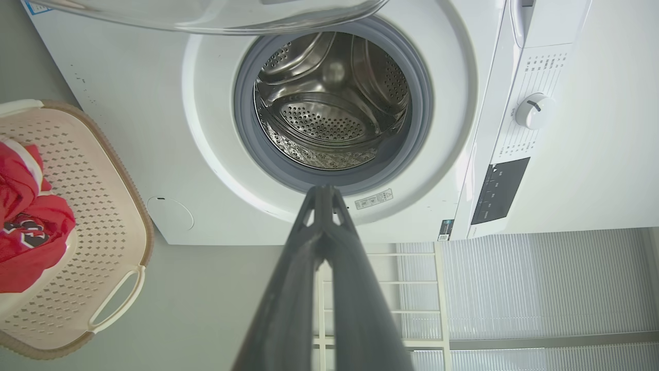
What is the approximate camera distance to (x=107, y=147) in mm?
387

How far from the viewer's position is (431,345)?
1907 millimetres

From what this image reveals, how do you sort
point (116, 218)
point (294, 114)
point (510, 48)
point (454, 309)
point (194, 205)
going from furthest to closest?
point (454, 309)
point (294, 114)
point (194, 205)
point (116, 218)
point (510, 48)

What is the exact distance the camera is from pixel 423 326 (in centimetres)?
193.8

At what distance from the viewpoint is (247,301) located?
1.167 metres

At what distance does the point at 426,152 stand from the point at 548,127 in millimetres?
220

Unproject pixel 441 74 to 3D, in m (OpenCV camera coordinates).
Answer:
(0.181, -0.163, 0.396)

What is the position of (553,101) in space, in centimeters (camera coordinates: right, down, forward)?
(37.0, -12.5, 39.9)

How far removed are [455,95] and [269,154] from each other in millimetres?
354

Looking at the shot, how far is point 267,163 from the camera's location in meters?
0.517

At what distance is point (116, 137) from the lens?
1.588 feet

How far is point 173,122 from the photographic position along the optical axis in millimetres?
456

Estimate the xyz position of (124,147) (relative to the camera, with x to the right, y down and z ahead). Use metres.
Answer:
(-0.400, -0.062, 0.495)

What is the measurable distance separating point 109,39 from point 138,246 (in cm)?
34.7

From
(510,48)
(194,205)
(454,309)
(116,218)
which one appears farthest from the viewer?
(454,309)

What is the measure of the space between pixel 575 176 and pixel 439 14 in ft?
1.504

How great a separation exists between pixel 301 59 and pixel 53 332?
30.18 inches

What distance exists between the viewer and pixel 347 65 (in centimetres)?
75.5

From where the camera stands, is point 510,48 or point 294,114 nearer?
point 510,48

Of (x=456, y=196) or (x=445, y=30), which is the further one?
(x=456, y=196)

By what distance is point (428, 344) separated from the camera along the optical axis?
1912 millimetres

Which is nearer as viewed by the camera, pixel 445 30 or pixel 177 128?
pixel 445 30

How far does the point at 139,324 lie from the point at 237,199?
396mm
